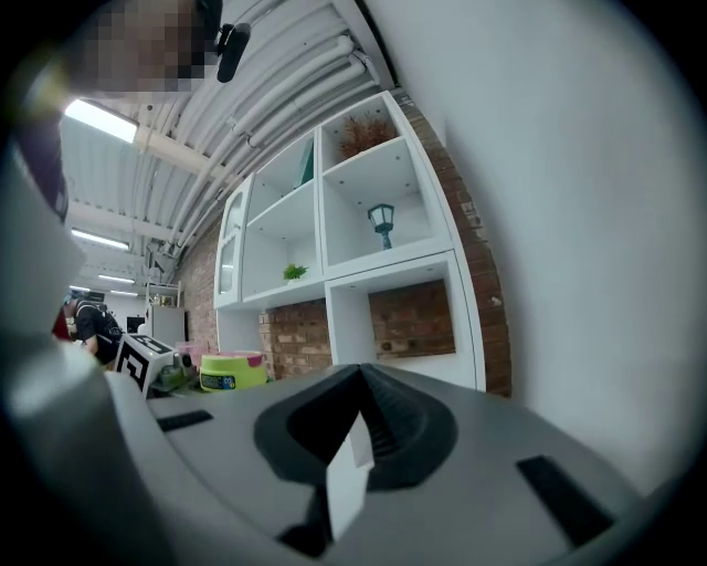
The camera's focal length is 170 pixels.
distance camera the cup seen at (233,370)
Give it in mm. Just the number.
158

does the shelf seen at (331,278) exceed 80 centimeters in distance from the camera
No.

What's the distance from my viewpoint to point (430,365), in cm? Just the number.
39.7

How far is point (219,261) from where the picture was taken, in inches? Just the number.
27.6

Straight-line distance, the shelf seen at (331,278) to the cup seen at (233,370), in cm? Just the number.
26.8

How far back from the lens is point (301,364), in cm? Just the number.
79.8

